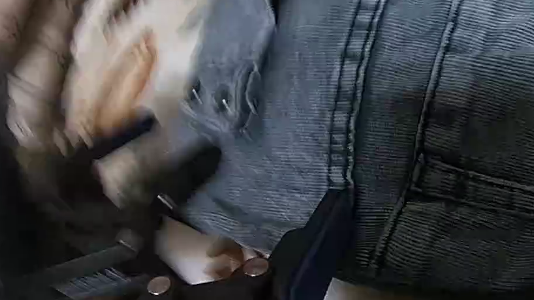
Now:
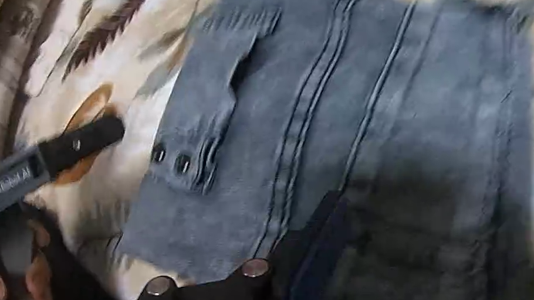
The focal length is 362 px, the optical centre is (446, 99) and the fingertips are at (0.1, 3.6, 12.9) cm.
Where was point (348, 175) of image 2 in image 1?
[430, 102]
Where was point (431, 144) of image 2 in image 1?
out of view
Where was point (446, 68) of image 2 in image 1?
out of view
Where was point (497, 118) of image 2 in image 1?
out of view
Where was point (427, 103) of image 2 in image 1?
[525, 6]
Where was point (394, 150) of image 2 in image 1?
[488, 67]
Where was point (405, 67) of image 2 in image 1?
out of view
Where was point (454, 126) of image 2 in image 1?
out of view
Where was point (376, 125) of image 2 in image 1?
[462, 35]
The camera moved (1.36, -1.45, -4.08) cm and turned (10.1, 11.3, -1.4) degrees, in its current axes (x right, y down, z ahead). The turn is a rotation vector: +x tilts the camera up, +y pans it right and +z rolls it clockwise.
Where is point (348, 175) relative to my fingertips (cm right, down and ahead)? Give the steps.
Same point in image 1: (430, 102)
Lens distortion: too large to triangulate
Estimated depth ~ 16.0 cm
Right of the camera ~ -4.5 cm
Down from the camera ~ 3.5 cm
From the fingertips = (right, down, depth) - fingertips = (-4.5, 3.5, 16.0) - (0.1, 3.6, 12.9) = (-4.6, -0.1, 3.1) cm
Between the fingers? no
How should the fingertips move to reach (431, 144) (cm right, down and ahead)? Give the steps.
Same point in image 1: out of view, so can't triangulate
Estimated depth ~ 17.1 cm
Right of the camera = (x - centre x) * depth / focal length = (431 - 446) * 17.1 / 362 = -0.7 cm
Down from the camera = (y - centre y) * depth / focal length = (144 - 99) * 17.1 / 362 = 2.1 cm
From the fingertips = (right, down, depth) - fingertips = (-0.7, 2.1, 17.1) - (0.1, 3.6, 12.9) = (-0.8, -1.5, 4.2) cm
Between the fingers? no
